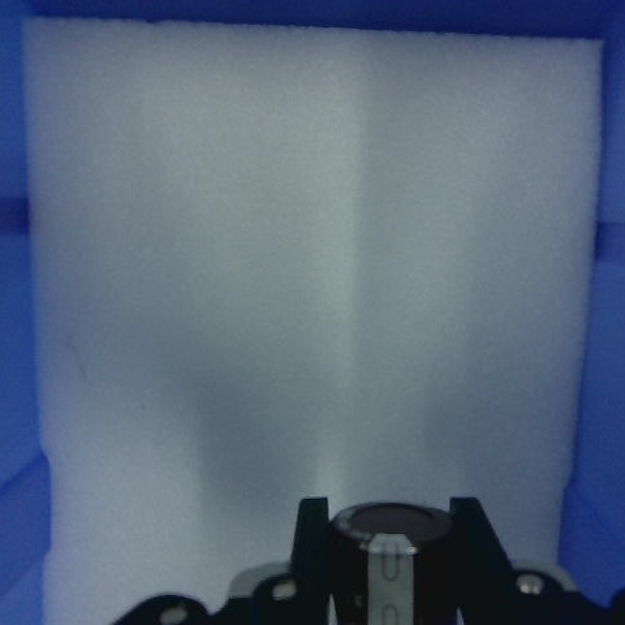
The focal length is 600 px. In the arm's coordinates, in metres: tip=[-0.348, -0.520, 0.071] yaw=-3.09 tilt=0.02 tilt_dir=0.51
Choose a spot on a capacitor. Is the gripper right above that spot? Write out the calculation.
Capacitor: pixel (391, 557)
Going straight down, the gripper lands at: (389, 534)
Gap right in the picture: about -0.001 m
Gap up in the picture: about 0.012 m (measured in the arm's xy plane; from this camera angle, the point appears below the landing spot)
Picture right, in the arm's axes = (cos(yaw), sin(yaw)) = (cos(-3.09), sin(-3.09)) = (-0.999, -0.052)
Picture up, in the arm's axes = (-sin(yaw), cos(yaw)) = (0.052, -0.999)
Move = gap right * picture right + gap up * picture up = -0.001 * (-0.999, -0.052) + 0.012 * (0.052, -0.999) = (0.002, -0.012) m
Target = tip + move = (-0.348, -0.520) + (0.002, -0.012) = (-0.346, -0.532) m
Distance to move = sqrt(0.002^2 + (-0.012)^2) = 0.012 m
Lined up (within 0.02 m)? 0.012 < 0.02, so yes
